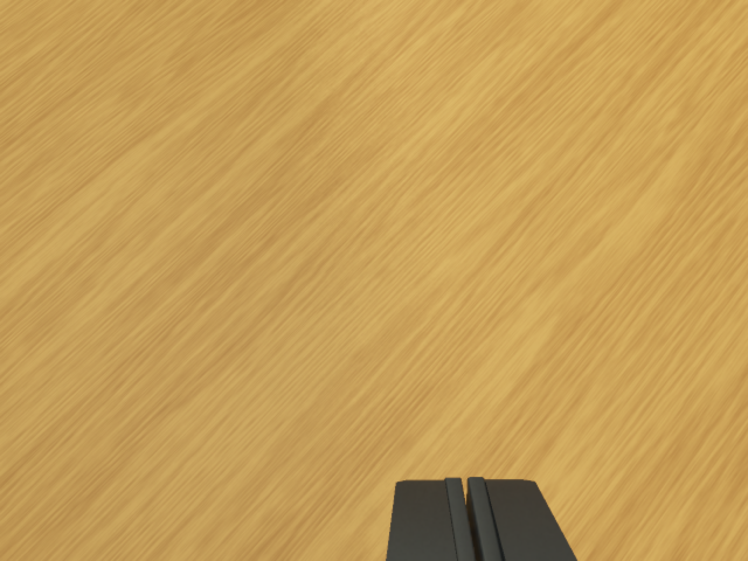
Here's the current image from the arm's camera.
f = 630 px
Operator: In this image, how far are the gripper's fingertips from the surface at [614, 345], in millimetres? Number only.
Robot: 200
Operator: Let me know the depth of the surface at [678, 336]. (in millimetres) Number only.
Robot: 264
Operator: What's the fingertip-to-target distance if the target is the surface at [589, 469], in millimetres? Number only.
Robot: 180
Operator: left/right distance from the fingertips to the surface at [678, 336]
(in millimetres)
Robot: 113 right
